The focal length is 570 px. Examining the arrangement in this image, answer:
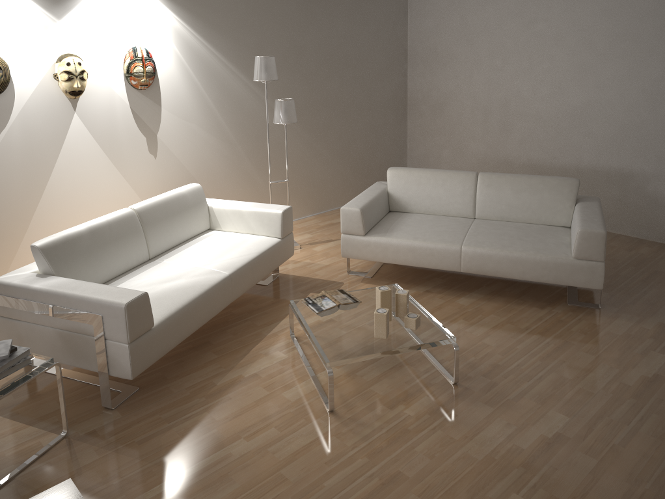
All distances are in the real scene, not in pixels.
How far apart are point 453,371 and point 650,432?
89 cm

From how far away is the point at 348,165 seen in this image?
6.16 meters

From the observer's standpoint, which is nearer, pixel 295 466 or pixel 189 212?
pixel 295 466

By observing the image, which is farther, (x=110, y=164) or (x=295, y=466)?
(x=110, y=164)

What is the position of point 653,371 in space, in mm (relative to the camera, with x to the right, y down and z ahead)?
(1703, 634, 3163)

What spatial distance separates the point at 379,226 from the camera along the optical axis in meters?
4.31

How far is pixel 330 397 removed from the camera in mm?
2859

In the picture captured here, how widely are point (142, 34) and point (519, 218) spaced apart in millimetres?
3233

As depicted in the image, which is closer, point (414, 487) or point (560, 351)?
point (414, 487)

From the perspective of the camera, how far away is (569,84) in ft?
16.9

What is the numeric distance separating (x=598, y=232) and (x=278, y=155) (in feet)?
9.87

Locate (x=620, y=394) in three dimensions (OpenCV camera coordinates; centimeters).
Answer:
(143, 71, 298)

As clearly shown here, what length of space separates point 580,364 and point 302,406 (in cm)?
153

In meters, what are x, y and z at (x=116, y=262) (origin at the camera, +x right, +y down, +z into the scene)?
(-1.29, 0.07, 3.47)

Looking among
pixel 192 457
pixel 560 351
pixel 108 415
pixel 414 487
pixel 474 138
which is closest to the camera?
pixel 414 487

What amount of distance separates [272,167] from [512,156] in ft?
8.08

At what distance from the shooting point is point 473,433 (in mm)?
2733

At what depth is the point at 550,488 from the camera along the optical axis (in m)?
2.42

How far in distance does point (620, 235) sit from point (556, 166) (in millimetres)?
842

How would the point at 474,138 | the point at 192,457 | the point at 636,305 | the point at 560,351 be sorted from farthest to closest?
the point at 474,138, the point at 636,305, the point at 560,351, the point at 192,457

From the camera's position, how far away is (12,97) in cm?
379

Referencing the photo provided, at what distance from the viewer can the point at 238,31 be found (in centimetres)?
482

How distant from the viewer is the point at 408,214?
15.0 ft
